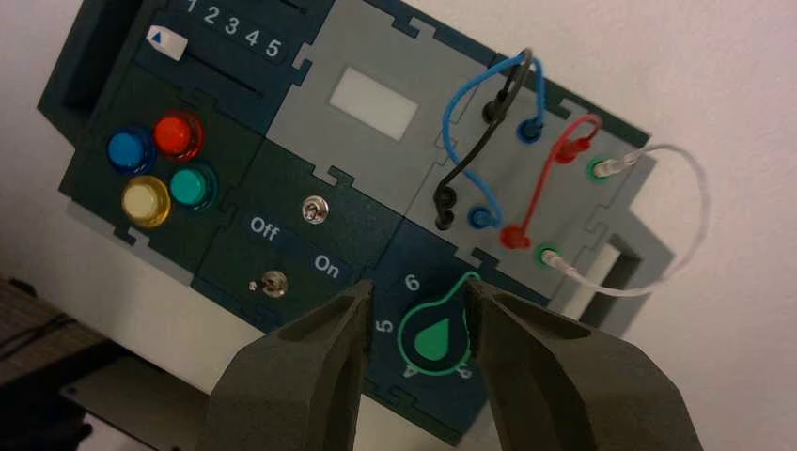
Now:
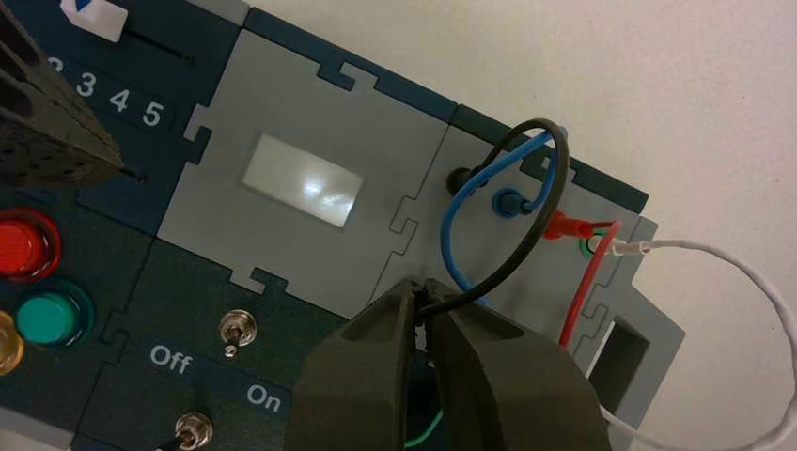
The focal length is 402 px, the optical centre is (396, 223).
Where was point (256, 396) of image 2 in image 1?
[321, 264]
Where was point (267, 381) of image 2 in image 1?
[331, 253]
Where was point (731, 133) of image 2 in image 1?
[762, 109]
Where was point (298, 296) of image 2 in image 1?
[360, 190]
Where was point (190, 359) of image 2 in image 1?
[277, 230]
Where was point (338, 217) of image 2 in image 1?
[396, 133]
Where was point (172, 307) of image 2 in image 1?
[270, 190]
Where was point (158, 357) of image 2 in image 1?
[256, 226]
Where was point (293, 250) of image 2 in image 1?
[361, 155]
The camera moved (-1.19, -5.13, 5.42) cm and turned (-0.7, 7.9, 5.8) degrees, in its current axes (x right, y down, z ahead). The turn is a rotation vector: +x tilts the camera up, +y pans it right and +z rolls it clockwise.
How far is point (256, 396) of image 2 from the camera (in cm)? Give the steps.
In image 1: (321, 264)
Lens distortion: small
Without the rotation = (321, 264) rotated by (0.7, -7.9, -5.8) degrees = (267, 271)
Parallax in y = 271 - 396 = -125 px
Pixels from centre = 271 - 223 = 48 px
Depth = (focal length * move down - pixels from centre * move ahead) / parallax = (402 * (-5.13) - 48 * 5.42) / (-125) = (-2062.26 - 260.16) / (-125) = -2322.42 / (-125) = 18.6 cm
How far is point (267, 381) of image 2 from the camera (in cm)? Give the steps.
In image 1: (331, 253)
Lens distortion: small
Without the rotation = (331, 253) rotated by (0.7, -7.9, -5.8) degrees = (276, 258)
Parallax in y = 258 - 381 = -123 px
Pixels from centre = 258 - 223 = 35 px
Depth = (focal length * move down - pixels from centre * move ahead) / parallax = (402 * (-5.13) - 35 * 5.42) / (-123) = (-2062.26 - 189.7) / (-123) = -2251.96 / (-123) = 18.3 cm
